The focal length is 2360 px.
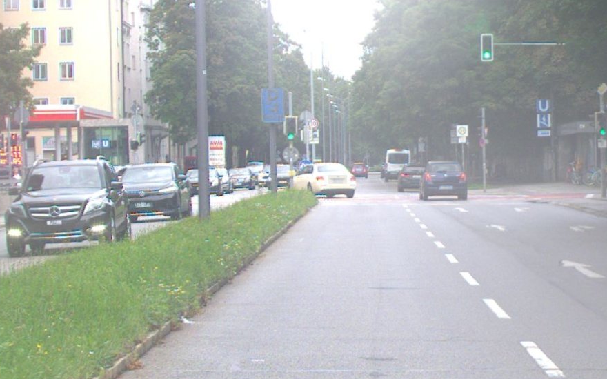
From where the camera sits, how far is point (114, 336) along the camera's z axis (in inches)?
638

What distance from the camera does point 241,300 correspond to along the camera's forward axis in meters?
25.4

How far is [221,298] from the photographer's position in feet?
78.2

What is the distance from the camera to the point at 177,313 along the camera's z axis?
1945 cm

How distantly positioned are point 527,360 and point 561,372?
1.18 m

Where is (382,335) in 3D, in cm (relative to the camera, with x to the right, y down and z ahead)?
(68, 125, 2032)

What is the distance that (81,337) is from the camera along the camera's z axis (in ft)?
49.9

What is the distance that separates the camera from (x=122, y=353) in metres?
15.6

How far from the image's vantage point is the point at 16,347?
14.6m

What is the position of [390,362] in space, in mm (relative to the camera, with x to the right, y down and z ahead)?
(649, 1282, 17589)

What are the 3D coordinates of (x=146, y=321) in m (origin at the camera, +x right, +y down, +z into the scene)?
(-1.19, 1.00, 18.03)

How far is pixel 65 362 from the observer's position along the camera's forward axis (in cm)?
1370

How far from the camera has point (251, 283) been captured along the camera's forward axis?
2865cm

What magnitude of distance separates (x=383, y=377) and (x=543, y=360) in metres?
2.01
